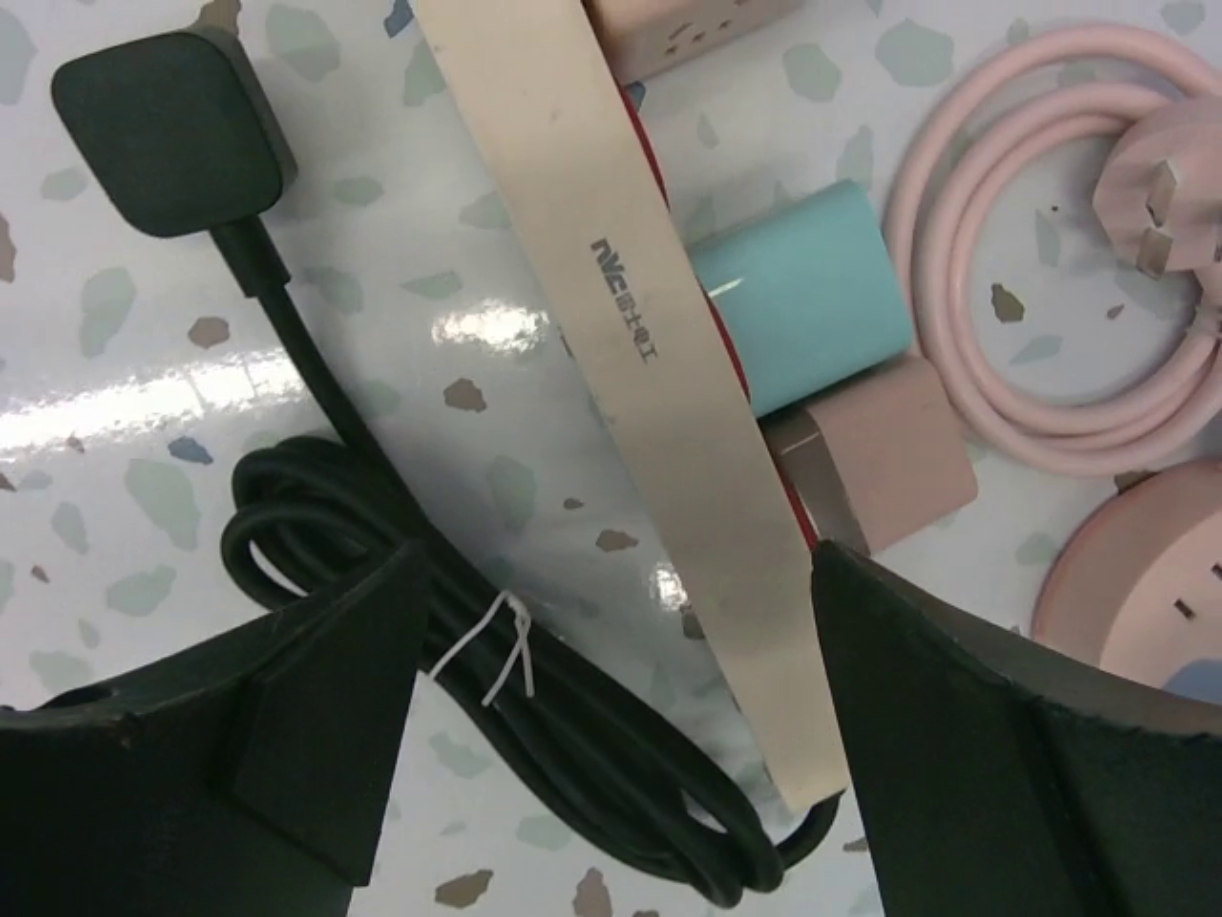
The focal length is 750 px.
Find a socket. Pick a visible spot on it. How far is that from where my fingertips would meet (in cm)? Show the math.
Where the fingertips would meet: at (619, 560), depth ≈ 14.9 cm
Socket: at (650, 383), depth ≈ 14.9 cm
Ahead = object depth − fingertip depth = 14.9 − 14.9 = 0.0 cm
Right of the fingertips ≈ 0.6 cm
Down from the fingertips ≈ -3.5 cm
Straight-line distance = √(ahead² + right² + down²) = √(0.0² + 0.6² + (-3.5)²) = 3.6 cm
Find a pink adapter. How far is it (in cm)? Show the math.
Location: (869, 449)
Edge pixels: (840, 384), (911, 534)
Size in pixels = √((911 − 840)² + (534 − 384)²) = 166 px
Real size ≈ 4.1 cm
Distance from the camera = focal length × real size / size in pixels = 750 × 4.1 / 166 = 18.5 cm
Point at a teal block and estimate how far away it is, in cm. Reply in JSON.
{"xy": [802, 287], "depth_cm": 16.5}
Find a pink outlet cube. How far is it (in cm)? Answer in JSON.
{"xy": [688, 29], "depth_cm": 15.2}
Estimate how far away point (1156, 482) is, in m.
0.21
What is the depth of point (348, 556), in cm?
18.7
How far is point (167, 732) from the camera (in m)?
0.07
